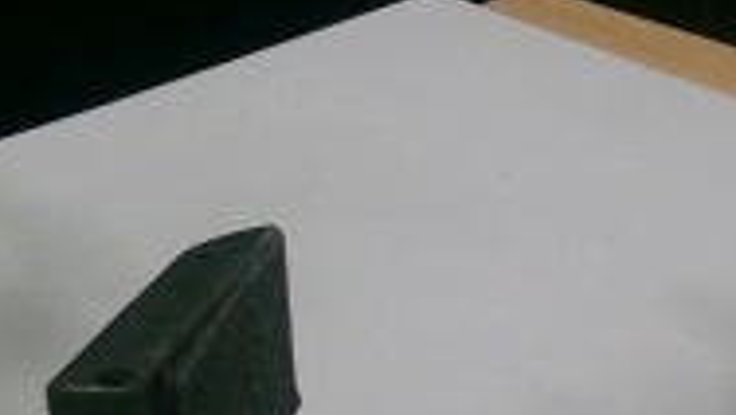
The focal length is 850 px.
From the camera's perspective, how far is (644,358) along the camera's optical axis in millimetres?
292

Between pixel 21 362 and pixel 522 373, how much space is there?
0.620ft

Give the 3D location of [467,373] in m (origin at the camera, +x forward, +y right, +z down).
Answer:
(0.299, 0.036, 0.059)

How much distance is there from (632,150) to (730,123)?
6.0 centimetres

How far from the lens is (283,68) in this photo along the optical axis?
552mm

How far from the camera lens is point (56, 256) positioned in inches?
15.78

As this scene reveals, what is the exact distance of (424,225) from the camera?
384 mm

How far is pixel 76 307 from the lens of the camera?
0.367 m

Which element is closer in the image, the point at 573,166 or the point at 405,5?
the point at 573,166

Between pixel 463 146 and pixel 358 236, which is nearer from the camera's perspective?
pixel 358 236

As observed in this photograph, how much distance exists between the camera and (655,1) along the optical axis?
1.486m

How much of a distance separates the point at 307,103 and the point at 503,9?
225 millimetres

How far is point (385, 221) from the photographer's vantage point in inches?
15.35

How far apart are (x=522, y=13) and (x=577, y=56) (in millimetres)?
138

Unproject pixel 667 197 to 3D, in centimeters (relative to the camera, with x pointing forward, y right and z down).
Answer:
(37.6, 13.7, -0.5)

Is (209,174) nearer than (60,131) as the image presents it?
Yes

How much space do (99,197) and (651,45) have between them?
1.192 ft

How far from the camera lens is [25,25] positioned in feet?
2.680

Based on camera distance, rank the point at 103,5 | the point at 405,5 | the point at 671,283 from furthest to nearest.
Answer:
the point at 103,5
the point at 405,5
the point at 671,283

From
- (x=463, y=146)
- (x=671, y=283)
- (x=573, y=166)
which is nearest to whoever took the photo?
(x=671, y=283)

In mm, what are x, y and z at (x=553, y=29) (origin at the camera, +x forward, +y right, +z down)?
(611, 136, -129)

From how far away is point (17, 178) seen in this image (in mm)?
467

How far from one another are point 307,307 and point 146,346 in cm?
27.1
